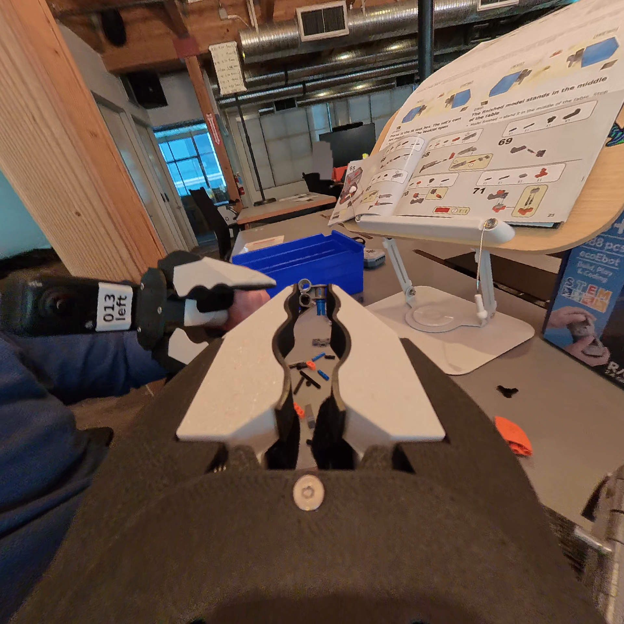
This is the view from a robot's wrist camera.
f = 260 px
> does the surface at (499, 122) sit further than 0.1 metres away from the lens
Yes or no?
yes
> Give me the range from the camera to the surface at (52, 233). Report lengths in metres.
0.612 metres
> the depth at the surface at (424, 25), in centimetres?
85.2 centimetres
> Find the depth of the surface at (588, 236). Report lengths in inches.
8.5 inches
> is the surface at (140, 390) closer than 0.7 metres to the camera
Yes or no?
no
